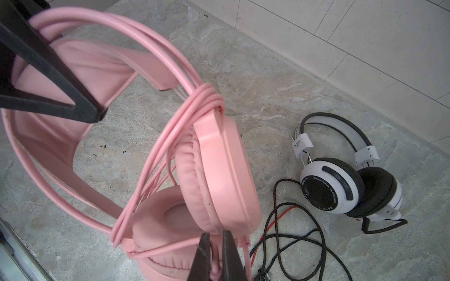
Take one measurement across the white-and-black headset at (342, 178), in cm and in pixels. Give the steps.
Physical size ≈ 17.7 cm
Opposite edges: (309, 202), (378, 154)
Size in pixels = √((378 − 309)² + (202 − 154)²) = 84 px
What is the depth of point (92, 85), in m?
0.12
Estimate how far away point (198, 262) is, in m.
0.07
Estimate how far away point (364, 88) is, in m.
0.44
